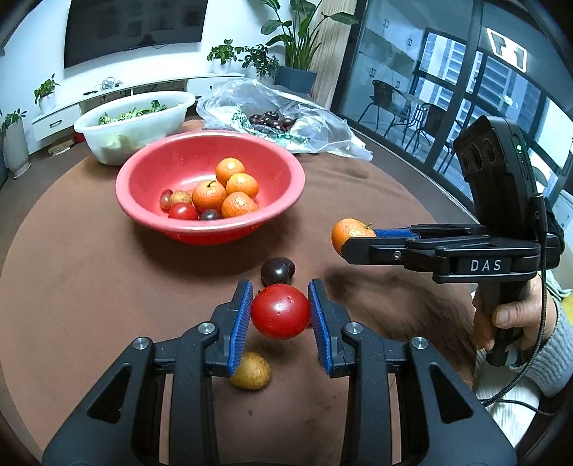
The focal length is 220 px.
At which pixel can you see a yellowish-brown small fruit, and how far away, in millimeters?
(251,371), 117 millimeters

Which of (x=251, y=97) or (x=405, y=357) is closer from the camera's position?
(x=405, y=357)

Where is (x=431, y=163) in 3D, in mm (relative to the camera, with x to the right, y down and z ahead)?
(1504, -665, 1760)

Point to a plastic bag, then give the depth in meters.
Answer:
[322,129], 0.389 meters

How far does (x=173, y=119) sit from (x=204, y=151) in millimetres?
94

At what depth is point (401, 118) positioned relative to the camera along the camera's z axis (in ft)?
7.283

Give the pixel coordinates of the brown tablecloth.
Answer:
(89, 286)

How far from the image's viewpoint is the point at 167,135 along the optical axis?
30.6cm

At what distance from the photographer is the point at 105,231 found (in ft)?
0.642

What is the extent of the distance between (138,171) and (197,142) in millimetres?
98

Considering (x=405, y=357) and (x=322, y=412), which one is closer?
(x=405, y=357)

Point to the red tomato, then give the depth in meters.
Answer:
(279, 310), 0.108 meters

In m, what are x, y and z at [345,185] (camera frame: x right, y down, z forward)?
(0.108, -0.074, 0.346)

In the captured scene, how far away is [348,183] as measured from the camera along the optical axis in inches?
13.85

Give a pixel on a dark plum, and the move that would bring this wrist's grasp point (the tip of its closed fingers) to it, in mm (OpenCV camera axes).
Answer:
(278, 271), offset (-1, -2, 48)

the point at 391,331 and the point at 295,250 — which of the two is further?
the point at 295,250

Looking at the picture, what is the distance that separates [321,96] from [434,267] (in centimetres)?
274.7

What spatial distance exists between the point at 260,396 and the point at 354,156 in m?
0.360

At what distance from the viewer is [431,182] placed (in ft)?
5.865

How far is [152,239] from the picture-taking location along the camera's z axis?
0.202 metres

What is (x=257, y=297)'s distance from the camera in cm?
11.6

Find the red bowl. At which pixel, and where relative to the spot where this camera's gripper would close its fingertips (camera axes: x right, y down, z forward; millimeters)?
[143,171], offset (-156, -102, 82)

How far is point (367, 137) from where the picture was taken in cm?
227.6
